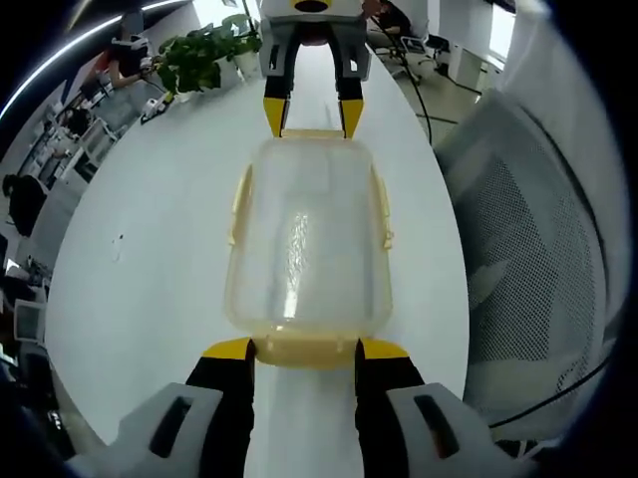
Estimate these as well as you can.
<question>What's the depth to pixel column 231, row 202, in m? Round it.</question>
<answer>0.29 m</answer>
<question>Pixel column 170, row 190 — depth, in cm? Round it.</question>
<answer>33 cm</answer>
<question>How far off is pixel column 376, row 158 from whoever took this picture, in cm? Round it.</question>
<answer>30 cm</answer>
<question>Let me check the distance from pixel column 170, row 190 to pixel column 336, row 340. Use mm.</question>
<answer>397 mm</answer>
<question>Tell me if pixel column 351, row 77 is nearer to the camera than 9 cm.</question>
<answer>No</answer>
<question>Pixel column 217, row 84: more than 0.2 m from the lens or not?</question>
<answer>Yes</answer>
